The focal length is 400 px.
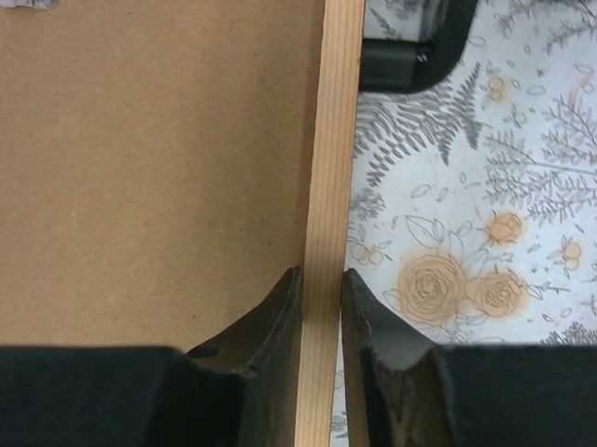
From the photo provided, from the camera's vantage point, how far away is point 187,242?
0.168m

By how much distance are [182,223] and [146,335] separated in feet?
0.165

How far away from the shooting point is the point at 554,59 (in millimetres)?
226

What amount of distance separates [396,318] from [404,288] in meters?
0.145

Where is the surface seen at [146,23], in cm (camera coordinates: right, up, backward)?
(-5.9, 7.8, -16.1)

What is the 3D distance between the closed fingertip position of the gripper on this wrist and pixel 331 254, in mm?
12

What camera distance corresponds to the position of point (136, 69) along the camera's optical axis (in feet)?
0.536

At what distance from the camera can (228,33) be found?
158 millimetres

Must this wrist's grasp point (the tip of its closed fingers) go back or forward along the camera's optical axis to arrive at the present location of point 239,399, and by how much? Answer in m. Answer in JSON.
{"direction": "back", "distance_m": 0.100}

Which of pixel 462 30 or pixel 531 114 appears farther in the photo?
pixel 531 114

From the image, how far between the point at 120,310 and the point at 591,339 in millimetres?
263

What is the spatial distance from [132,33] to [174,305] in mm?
110

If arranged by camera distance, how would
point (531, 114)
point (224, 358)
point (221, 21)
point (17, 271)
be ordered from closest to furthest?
point (224, 358)
point (221, 21)
point (17, 271)
point (531, 114)

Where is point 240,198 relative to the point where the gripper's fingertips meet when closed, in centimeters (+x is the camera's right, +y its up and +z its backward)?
(-3.2, 3.0, -1.6)

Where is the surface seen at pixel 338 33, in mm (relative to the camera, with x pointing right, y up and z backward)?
(14, 67, -142)

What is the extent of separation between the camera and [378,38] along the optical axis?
0.206 meters

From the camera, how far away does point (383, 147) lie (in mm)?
228

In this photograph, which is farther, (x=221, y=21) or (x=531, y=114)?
(x=531, y=114)

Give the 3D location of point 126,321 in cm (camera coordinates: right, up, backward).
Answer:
(-7.2, -4.1, -17.3)

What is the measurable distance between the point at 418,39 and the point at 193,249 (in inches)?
6.58

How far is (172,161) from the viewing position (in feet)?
0.545

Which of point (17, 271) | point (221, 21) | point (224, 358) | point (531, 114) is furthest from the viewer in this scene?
point (531, 114)

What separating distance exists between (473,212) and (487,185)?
1.8cm

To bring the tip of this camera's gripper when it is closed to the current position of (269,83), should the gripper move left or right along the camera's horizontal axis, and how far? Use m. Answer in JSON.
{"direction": "left", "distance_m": 0.020}

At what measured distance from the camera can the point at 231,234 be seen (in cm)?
16.7

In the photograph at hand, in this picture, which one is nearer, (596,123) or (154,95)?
(154,95)

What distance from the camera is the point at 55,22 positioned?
167 mm
